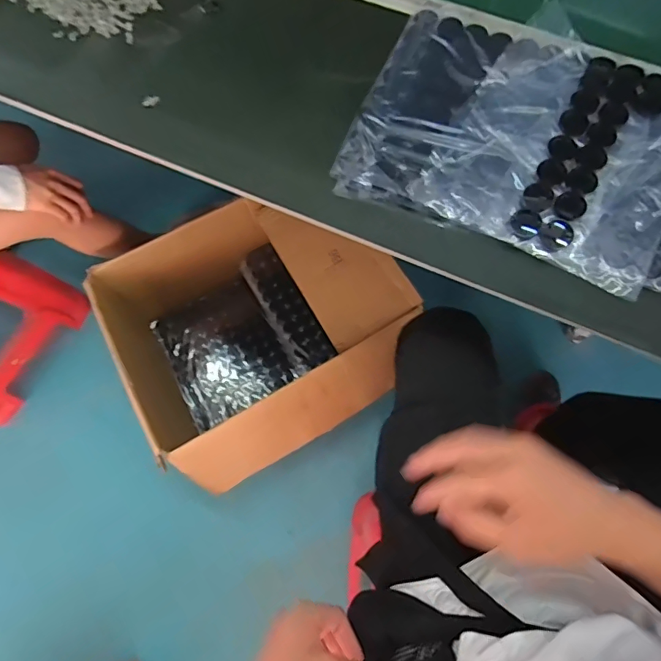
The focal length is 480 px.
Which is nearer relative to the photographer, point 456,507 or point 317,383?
point 456,507

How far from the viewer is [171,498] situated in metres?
1.20

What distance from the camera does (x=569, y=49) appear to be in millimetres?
505

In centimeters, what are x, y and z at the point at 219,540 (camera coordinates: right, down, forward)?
(-25.7, 48.9, 118.5)

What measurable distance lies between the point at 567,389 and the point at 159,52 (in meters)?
0.94

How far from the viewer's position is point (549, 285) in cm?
43.6

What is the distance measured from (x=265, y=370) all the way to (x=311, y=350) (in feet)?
0.46

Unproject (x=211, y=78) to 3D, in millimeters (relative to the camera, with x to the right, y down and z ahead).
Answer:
(-136, -291, 538)

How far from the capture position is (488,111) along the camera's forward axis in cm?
48.0

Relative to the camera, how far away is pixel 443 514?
0.38m

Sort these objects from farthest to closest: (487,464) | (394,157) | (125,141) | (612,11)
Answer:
(612,11), (125,141), (394,157), (487,464)

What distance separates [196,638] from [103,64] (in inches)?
45.33

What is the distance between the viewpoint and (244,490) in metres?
1.17

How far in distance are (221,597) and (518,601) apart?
35.31 inches

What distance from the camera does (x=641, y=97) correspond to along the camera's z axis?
18.32 inches

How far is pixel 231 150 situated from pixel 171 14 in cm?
22.2

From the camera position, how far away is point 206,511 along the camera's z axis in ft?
3.91

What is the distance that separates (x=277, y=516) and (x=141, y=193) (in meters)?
0.87

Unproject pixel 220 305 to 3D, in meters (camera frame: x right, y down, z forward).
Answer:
(-0.269, -0.066, 1.198)

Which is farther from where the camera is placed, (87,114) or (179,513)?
(179,513)

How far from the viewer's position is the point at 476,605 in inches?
18.10

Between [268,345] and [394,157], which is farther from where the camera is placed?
[268,345]

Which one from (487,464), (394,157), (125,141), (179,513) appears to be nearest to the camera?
(487,464)
